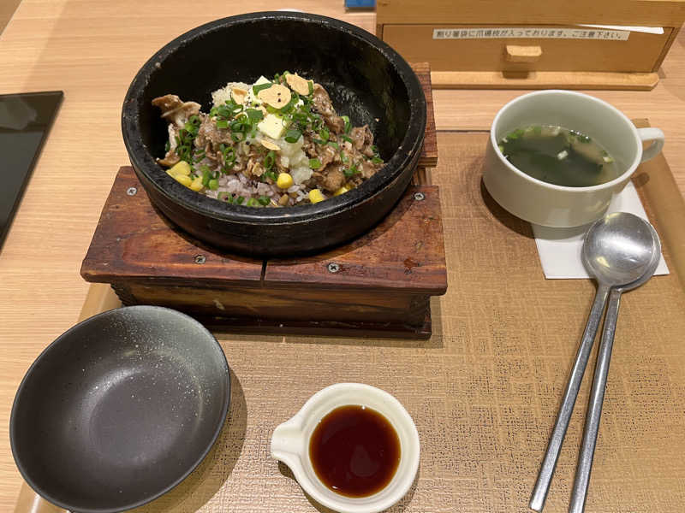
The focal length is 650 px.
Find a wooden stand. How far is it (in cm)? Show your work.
Pixel: (282, 285)
Endpoints: (81, 268), (443, 268)
Size in pixels = 443 − 81 = 362 px
Actual size ≈ 20.2 cm
Distance from the camera = focal length × actual size / size in pixels = 650 × 20.2 / 362 = 36.3 cm
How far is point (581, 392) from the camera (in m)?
0.378
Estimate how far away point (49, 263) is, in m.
0.437
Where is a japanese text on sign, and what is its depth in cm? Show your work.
Pixel: (529, 33)
Endpoints: (433, 32), (628, 33)
Size in pixels = √((628 − 433)² + (33 − 32)²) = 195 px
Actual size ≈ 14.9 cm
Distance from the camera = focal length × actual size / size in pixels = 650 × 14.9 / 195 = 49.7 cm
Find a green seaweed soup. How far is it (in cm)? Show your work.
Pixel: (558, 156)
Endpoints: (499, 141), (618, 172)
Size in pixels = √((618 − 499)² + (172 − 141)²) = 123 px
Actual size ≈ 8.2 cm
Distance from the camera = focal length × actual size / size in pixels = 650 × 8.2 / 123 = 43.3 cm
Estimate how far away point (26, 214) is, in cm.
46.1
